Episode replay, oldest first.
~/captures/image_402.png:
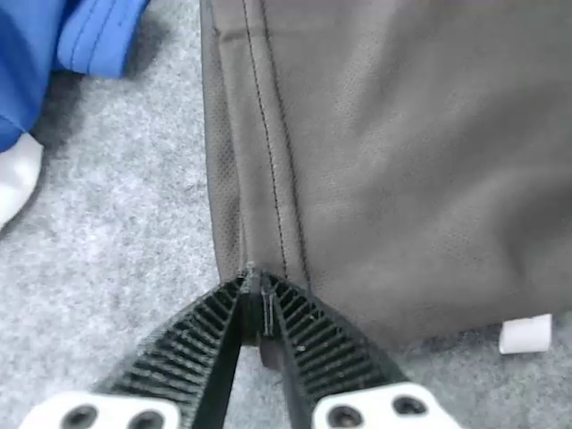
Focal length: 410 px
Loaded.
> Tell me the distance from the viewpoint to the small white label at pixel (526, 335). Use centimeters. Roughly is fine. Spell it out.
Twelve centimetres
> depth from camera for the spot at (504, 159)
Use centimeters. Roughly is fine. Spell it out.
Thirteen centimetres
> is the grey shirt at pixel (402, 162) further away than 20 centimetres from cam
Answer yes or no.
No
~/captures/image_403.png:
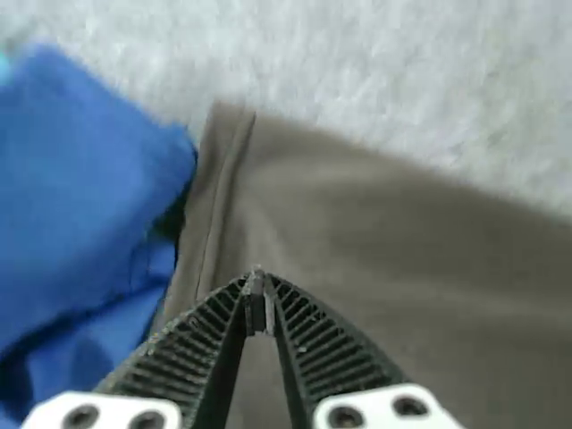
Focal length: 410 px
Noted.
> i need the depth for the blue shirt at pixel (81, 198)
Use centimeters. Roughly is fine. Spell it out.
Twelve centimetres
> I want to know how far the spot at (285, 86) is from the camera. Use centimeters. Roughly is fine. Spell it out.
Eighteen centimetres
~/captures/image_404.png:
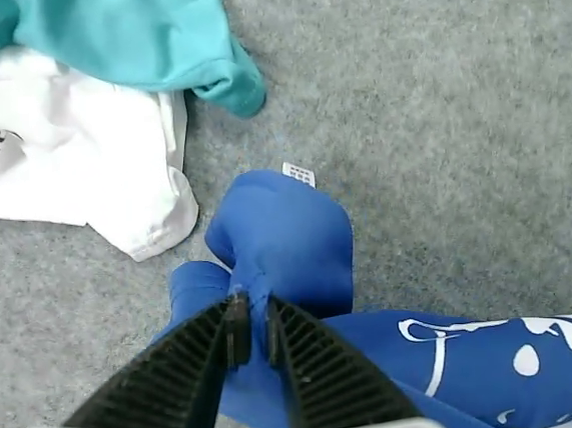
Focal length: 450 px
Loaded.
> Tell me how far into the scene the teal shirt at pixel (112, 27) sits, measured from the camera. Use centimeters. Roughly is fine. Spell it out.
Twenty-two centimetres
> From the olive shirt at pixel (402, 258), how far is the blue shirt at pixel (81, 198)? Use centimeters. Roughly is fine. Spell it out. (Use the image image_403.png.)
Thirteen centimetres
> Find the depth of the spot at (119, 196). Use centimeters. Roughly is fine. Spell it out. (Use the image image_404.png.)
Twenty-three centimetres
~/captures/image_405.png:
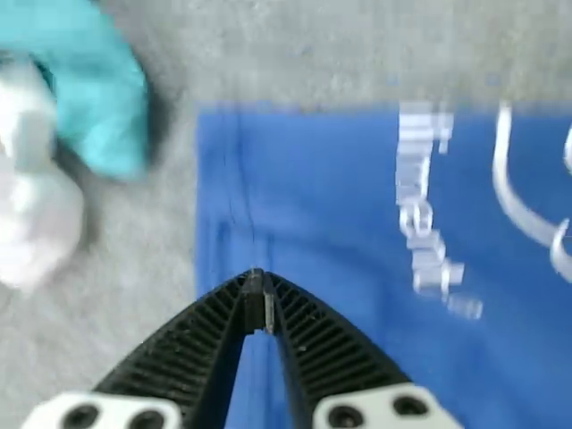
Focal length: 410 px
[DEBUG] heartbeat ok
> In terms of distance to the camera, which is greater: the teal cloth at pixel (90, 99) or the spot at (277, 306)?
The teal cloth at pixel (90, 99)
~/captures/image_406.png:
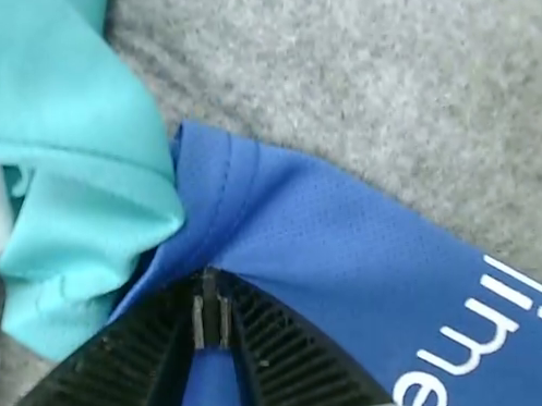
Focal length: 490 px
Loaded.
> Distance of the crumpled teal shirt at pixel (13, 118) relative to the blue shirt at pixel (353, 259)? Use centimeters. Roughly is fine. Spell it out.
Eight centimetres
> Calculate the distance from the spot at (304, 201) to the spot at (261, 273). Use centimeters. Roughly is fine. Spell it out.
Two centimetres
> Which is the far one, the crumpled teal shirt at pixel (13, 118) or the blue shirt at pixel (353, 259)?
The blue shirt
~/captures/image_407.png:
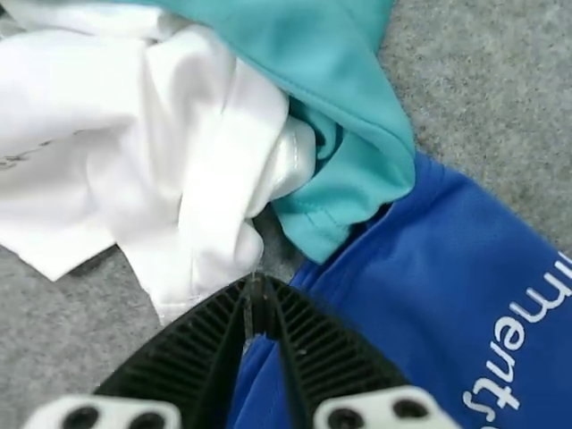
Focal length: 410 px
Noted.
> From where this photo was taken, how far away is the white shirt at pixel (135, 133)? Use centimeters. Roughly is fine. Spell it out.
Thirteen centimetres
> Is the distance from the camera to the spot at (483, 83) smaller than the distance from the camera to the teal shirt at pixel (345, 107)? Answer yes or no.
No
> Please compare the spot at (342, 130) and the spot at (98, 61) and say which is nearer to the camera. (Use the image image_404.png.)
The spot at (98, 61)
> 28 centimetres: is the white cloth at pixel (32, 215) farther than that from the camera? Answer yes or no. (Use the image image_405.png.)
No
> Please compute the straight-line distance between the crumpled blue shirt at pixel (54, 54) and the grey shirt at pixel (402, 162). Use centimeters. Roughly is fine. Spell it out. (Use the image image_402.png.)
Twelve centimetres
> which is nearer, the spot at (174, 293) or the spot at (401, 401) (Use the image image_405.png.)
The spot at (401, 401)
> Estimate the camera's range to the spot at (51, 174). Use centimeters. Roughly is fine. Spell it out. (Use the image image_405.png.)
Seventeen centimetres
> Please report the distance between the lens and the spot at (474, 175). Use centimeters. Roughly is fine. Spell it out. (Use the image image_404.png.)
Twenty-six centimetres
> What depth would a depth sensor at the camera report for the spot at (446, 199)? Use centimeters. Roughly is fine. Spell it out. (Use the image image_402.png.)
Thirteen centimetres
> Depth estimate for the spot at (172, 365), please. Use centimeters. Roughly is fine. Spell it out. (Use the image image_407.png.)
Nine centimetres
